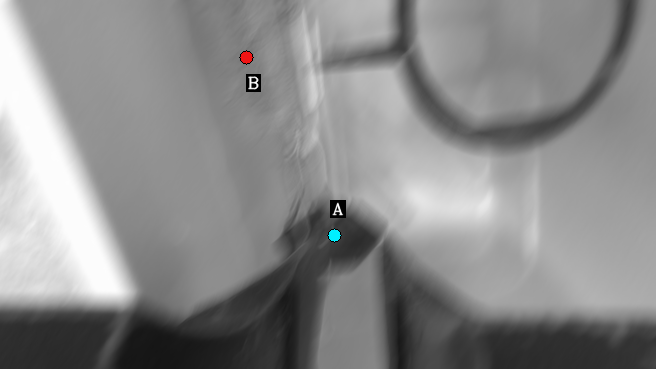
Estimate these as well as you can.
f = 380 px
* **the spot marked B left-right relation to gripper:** left
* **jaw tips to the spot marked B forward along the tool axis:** 2.8 inches
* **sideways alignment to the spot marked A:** 0.4 inches to the left
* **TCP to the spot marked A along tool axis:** 1.0 inches
